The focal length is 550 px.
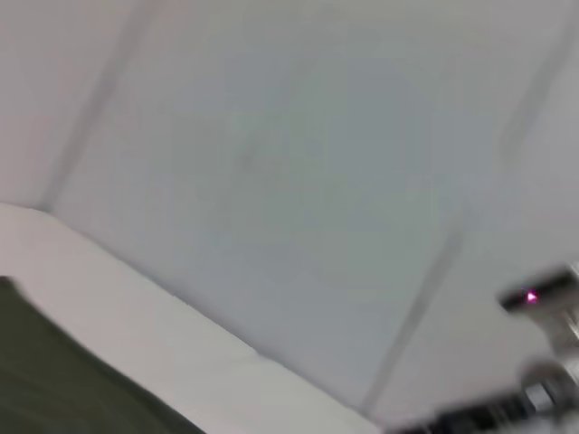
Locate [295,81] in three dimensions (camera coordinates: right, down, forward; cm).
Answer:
(2.1, -24.7, 98.5)

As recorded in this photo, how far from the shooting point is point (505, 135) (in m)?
0.818

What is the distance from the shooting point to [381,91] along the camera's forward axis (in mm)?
918

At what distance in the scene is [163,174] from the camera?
105.0 centimetres

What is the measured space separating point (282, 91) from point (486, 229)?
1.401 feet

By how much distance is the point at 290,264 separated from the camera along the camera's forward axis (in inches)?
36.02

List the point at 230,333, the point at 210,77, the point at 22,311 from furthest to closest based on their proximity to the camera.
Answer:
the point at 210,77, the point at 230,333, the point at 22,311

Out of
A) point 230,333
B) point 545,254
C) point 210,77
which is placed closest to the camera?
point 545,254

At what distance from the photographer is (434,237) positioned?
2.713 feet

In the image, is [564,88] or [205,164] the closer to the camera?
[564,88]

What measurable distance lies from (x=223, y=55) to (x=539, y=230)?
63.2cm

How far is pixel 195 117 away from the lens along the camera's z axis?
1.044 m

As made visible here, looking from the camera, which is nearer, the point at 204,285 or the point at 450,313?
the point at 450,313

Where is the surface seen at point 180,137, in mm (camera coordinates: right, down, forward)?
(-196, -157, 1049)

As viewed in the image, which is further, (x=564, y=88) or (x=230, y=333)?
(x=230, y=333)

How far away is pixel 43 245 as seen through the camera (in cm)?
93.0

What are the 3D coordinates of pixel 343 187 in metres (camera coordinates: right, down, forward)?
(0.099, -0.054, 0.906)

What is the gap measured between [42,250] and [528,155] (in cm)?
76.2

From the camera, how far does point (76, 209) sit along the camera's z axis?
3.647ft

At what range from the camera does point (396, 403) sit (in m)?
0.809

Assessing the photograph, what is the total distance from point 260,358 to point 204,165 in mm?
375

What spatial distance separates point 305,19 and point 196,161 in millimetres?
325

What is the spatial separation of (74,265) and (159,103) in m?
0.364
